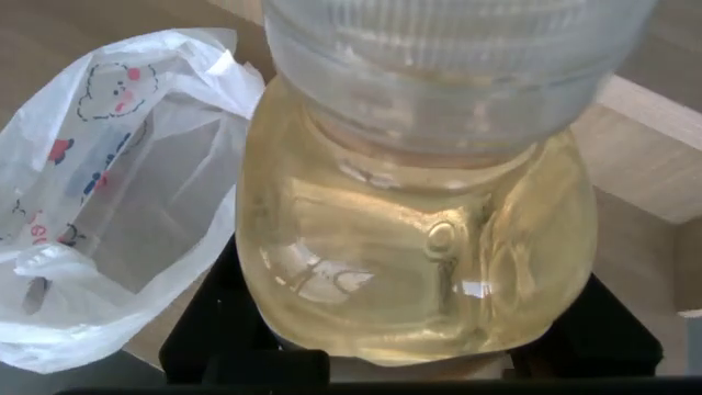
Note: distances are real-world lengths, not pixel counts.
Work out how far point (115, 135) is from point (99, 159). 3.1 centimetres
How much deeper does point (22, 68) sit in the image than point (63, 187)? 6.1 centimetres
Estimate how far from the lens point (99, 159) is. 37.2 centimetres
Tell me the distance from the viewpoint to point (115, 135). 38.0 centimetres
Compute the depth of point (94, 238) in camera coordinates. 34.6 centimetres
depth from camera for point (85, 51) 44.0 centimetres
What's the camera depth reading for point (145, 153)? 39.3 centimetres
What is the true 3D distance from point (63, 187) to point (145, 153)? 8.2 centimetres
